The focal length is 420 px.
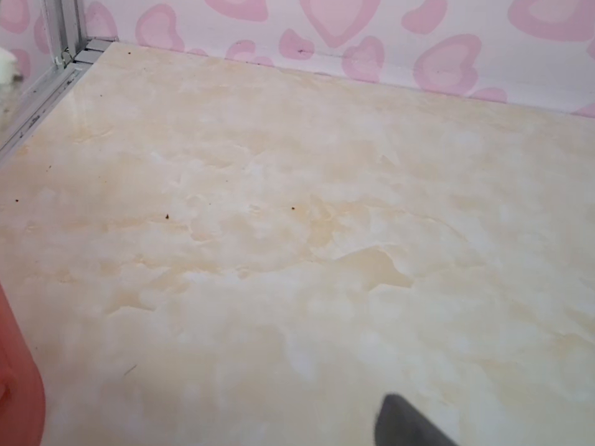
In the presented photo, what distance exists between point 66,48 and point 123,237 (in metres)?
0.320

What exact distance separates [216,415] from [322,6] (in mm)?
375

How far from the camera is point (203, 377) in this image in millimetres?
211

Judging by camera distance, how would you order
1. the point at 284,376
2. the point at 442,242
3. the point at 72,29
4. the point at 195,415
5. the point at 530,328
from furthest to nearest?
the point at 72,29 > the point at 442,242 > the point at 530,328 > the point at 284,376 > the point at 195,415

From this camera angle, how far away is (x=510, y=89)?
1.588ft

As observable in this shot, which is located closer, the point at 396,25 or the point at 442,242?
the point at 442,242

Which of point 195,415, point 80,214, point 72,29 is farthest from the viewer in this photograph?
point 72,29

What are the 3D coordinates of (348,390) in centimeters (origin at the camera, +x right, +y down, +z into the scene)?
(2.1, 7.5, 22.7)

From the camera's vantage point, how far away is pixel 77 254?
0.236m

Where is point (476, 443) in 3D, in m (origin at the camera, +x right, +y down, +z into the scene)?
(0.074, 0.090, 0.228)

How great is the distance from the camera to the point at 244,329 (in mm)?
234

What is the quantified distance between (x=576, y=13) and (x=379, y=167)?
235 millimetres

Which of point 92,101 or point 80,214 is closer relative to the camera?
point 80,214

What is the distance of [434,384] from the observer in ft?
0.793

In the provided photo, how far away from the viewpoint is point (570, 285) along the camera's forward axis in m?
0.308

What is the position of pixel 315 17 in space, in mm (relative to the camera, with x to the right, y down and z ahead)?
(16, -200, 439)

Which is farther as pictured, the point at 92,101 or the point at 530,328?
the point at 92,101

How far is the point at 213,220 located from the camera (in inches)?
10.98

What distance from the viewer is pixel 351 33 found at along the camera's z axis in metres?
0.449

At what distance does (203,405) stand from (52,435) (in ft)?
0.229

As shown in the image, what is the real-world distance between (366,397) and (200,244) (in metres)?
0.118

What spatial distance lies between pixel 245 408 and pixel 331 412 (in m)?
0.040

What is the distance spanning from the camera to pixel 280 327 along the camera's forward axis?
240 mm
